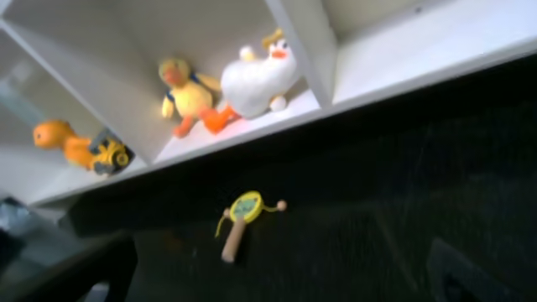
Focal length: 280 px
The rattle located at [240, 215] sits 27.1 cm from the gripper's fingertips.
